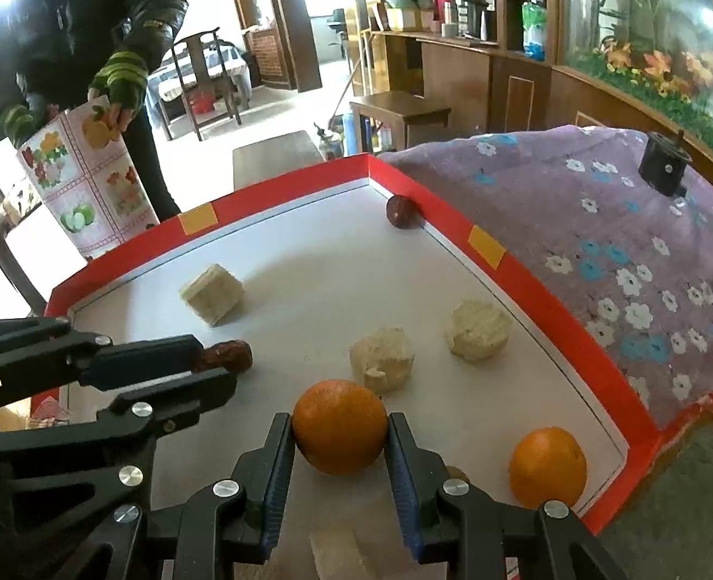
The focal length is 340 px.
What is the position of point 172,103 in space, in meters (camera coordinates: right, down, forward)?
(-1.670, -1.851, 2.517)

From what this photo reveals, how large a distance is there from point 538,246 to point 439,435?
15.5 cm

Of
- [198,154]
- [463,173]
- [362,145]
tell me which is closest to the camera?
[463,173]

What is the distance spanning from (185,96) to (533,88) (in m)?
2.52

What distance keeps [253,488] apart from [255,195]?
198 mm

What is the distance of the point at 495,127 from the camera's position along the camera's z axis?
124.0 centimetres

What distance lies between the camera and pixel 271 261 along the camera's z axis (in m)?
0.20

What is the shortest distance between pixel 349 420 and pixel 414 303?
8.7 centimetres

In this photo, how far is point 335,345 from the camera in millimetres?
158

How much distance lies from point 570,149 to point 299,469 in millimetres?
408

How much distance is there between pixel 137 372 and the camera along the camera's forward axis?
0.12 m

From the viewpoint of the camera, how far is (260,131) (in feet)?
7.81

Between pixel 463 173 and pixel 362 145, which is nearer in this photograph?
pixel 463 173

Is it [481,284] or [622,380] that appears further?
[481,284]

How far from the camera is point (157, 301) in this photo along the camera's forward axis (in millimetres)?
186

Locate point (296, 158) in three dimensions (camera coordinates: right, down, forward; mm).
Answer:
(-163, -380, 911)

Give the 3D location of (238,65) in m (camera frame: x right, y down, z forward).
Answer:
(-0.982, -2.057, 2.415)

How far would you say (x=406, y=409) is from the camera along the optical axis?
0.13 meters

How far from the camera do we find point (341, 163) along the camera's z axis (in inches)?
9.51

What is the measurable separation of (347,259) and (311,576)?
16.3 cm

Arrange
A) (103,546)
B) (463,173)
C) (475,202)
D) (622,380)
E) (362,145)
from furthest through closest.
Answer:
(362,145), (463,173), (475,202), (622,380), (103,546)

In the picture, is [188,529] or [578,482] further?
[578,482]

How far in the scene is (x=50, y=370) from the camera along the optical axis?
0.09m
